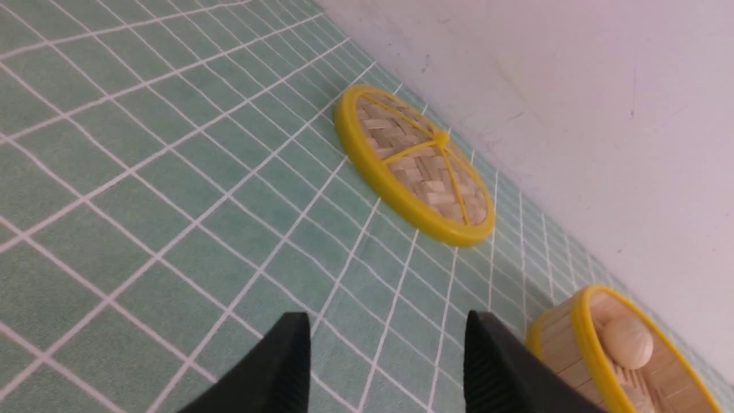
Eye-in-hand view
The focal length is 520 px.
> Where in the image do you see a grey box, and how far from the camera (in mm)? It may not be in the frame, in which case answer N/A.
N/A
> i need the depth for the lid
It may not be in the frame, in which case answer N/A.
around 513 mm
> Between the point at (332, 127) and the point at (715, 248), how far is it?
around 660 mm
